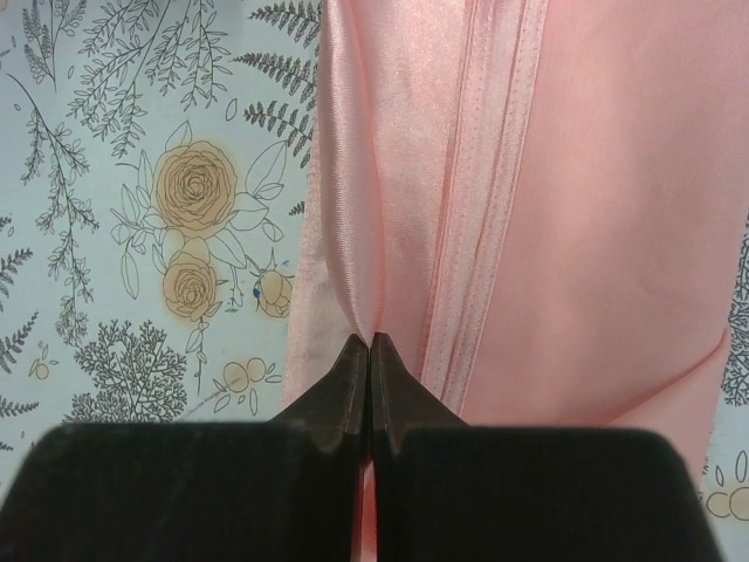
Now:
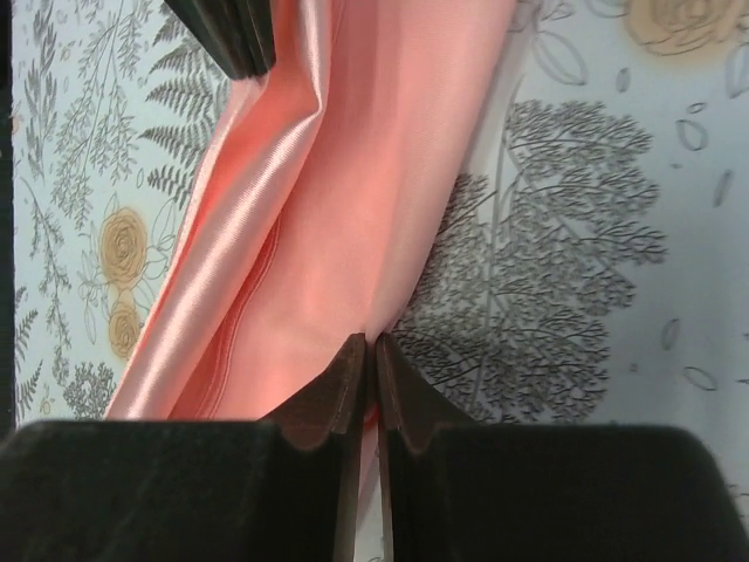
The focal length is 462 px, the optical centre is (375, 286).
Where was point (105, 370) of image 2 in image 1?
[153, 331]
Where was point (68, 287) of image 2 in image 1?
[93, 226]
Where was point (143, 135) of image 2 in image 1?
[241, 58]
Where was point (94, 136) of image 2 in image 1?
[154, 45]
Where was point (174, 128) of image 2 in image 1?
[294, 59]
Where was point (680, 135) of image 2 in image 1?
out of view
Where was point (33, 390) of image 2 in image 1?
[17, 349]
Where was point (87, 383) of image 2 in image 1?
[119, 345]
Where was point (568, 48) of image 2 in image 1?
out of view
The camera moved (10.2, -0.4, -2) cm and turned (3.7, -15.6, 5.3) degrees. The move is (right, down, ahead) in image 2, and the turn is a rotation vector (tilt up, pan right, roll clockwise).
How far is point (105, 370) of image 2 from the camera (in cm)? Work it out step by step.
Match in image 1: (153, 331)
Lens distortion: small
Without the rotation = (153, 331) rotated by (-3.7, 15.6, -5.3) degrees = (297, 370)
Shift in x = 297 - 105 = 192 px
Pixels from centre = 297 - 375 = -78 px
Depth = (focal length × move right - pixels from centre × move ahead) / shift = (462 × 10.2 - (-78) × (-2)) / 192 = (4712.4 - 156) / 192 = 4556.4 / 192 = 23.7 cm
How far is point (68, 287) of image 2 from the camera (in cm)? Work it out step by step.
Match in image 1: (93, 226)
Lens distortion: small
Without the rotation = (93, 226) rotated by (-3.7, 15.6, -5.3) degrees = (243, 279)
Shift in x = 243 - 68 = 175 px
Pixels from centre = 243 - 375 = -132 px
Depth = (focal length × move right - pixels from centre × move ahead) / shift = (462 × 10.2 - (-132) × (-2)) / 175 = (4712.4 - 264) / 175 = 4448.4 / 175 = 25.4 cm
